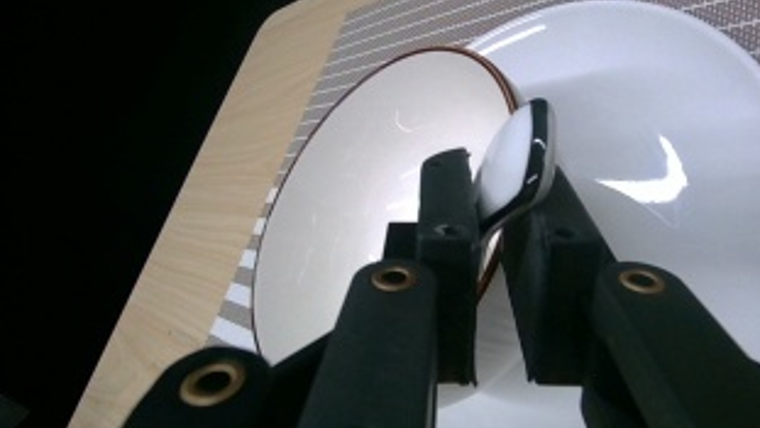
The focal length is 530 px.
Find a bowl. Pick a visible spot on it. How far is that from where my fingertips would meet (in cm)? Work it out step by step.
Where the fingertips would meet: at (473, 184), depth ≈ 11.2 cm
Bowl: at (367, 179), depth ≈ 20.4 cm
Forward = object depth - fingertip depth = 20.4 - 11.2 = 9.2 cm
Right of the fingertips ≈ -3.3 cm
Down from the fingertips ≈ 0.3 cm
Total distance = √(forward² + right² + down²) = √(9.2² + (-3.3)² + 0.3²) = 9.8 cm
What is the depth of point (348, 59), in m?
0.383
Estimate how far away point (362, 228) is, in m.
0.203
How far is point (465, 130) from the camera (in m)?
0.183
